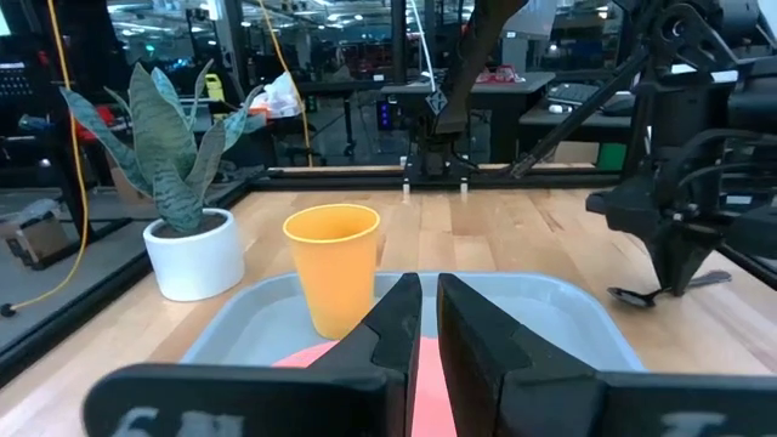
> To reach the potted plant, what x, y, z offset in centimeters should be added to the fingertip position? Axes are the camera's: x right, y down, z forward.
-21.9, 0.0, 30.0
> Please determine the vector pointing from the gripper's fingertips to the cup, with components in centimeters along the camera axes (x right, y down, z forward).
-4.8, 2.3, 22.3
